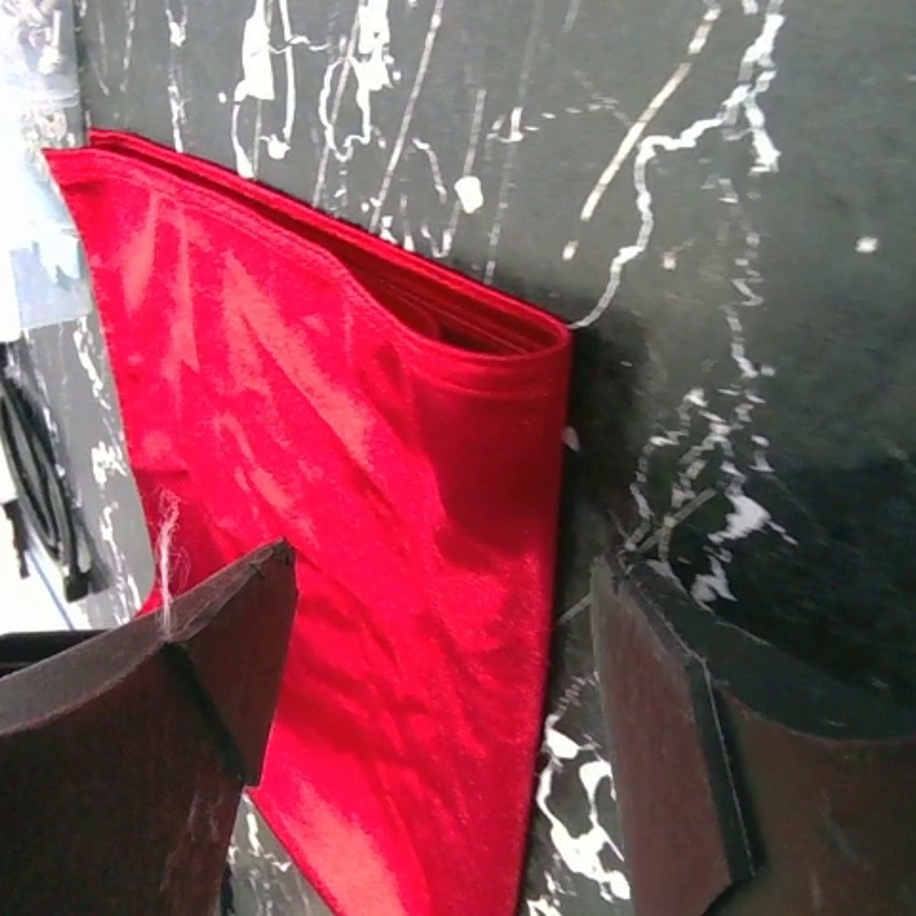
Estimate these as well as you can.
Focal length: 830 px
Q: Along the approach axis, how far is the cloth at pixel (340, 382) ahead of the jaws?
A. 6 centimeters
B. 3 centimeters
A: A
Q: Operator question: is the cloth on the right of the gripper?
A. Yes
B. No
A: B
